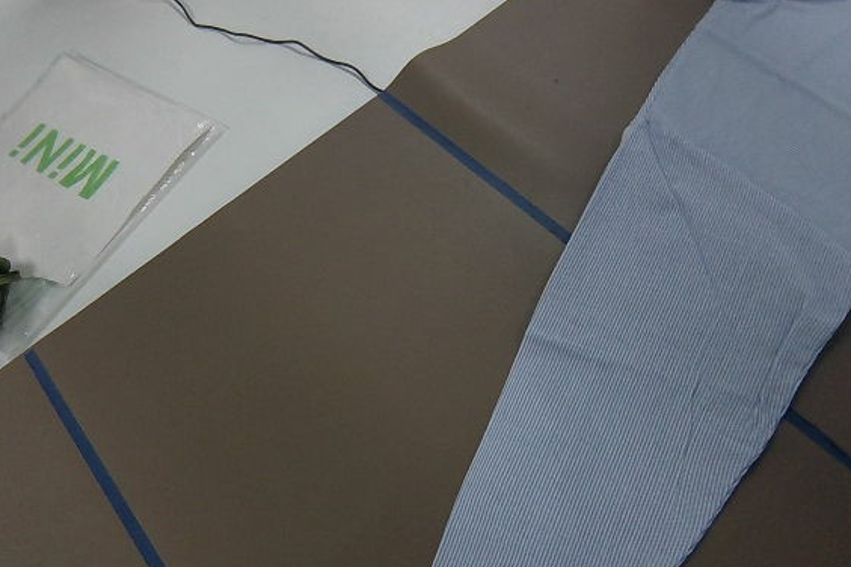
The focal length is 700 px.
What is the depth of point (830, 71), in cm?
60.4
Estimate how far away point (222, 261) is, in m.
0.613
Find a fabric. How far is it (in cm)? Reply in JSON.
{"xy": [725, 246], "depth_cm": 54.3}
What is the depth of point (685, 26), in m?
0.655
